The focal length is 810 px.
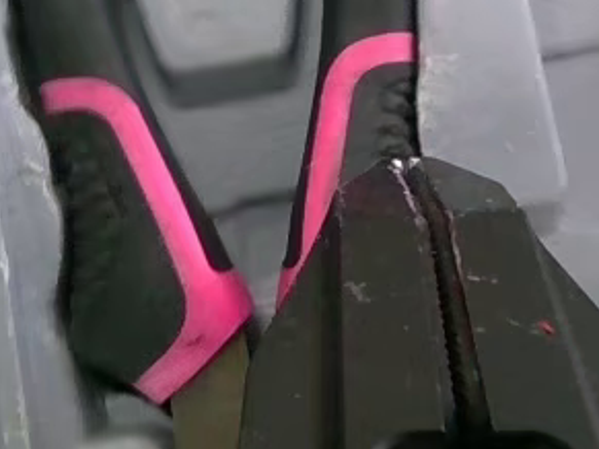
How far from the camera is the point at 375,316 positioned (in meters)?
0.07

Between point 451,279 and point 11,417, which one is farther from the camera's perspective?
point 11,417

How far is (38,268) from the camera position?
110mm

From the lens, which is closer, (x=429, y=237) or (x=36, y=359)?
(x=429, y=237)

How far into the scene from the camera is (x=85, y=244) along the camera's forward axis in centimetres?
10.7

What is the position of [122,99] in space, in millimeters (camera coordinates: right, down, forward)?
(-23, -17, 107)

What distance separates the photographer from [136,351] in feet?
0.34

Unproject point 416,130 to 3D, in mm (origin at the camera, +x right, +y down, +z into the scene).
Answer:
(16, -13, 109)

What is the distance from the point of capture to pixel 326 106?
0.348 ft

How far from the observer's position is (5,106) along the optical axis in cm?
11.1

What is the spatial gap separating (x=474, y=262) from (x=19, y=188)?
0.07 metres

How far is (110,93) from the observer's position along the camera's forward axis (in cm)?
10.7

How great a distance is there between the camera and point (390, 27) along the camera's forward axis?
0.11 metres

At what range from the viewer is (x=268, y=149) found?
0.379ft

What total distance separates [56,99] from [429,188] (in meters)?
0.05

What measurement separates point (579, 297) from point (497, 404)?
0.01 metres

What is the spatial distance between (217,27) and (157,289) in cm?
3.8

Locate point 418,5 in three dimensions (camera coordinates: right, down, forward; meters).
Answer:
(0.017, -0.030, 0.109)

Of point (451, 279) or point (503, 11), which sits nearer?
point (451, 279)

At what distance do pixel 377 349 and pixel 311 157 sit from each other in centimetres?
4.7

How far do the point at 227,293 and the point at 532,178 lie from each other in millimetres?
43
